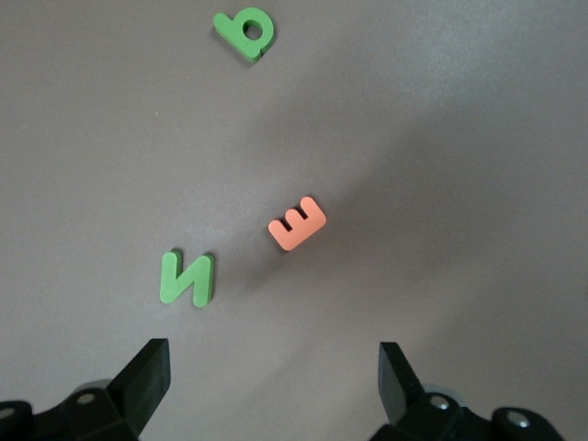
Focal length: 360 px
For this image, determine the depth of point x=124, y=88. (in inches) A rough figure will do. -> 8 inches
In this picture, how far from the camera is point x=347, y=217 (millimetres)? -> 217 millimetres
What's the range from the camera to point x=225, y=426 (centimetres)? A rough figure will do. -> 23 centimetres
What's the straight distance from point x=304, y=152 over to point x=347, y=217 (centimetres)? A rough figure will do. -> 5 centimetres
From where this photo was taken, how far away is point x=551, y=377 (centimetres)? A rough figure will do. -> 23 centimetres
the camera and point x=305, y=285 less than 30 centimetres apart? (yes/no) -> yes
